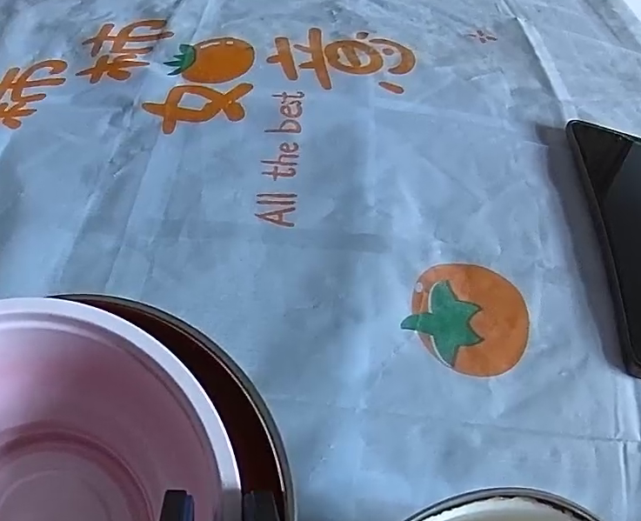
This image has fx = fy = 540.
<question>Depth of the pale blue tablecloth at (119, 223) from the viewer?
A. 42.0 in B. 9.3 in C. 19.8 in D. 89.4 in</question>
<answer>B. 9.3 in</answer>
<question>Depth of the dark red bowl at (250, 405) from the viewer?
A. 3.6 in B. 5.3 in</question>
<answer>B. 5.3 in</answer>
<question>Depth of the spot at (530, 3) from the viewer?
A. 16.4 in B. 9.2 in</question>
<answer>A. 16.4 in</answer>
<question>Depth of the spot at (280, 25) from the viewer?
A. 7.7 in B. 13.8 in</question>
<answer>B. 13.8 in</answer>
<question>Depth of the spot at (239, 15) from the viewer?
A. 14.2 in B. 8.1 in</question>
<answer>A. 14.2 in</answer>
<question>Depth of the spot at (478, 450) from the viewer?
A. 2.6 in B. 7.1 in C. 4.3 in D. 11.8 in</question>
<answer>B. 7.1 in</answer>
